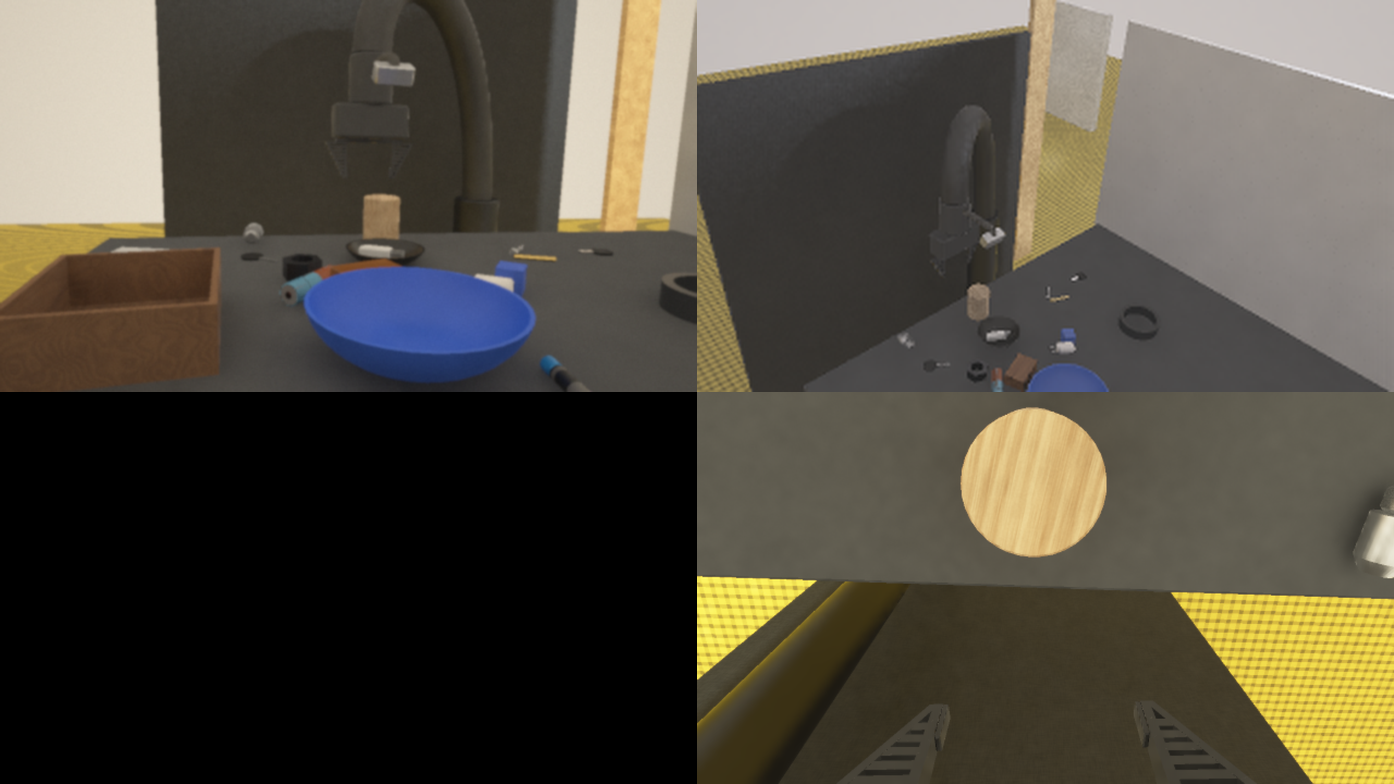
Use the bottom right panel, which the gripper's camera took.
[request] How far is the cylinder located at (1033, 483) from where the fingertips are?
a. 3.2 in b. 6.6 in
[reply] a
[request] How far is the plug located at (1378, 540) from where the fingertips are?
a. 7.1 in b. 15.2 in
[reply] a
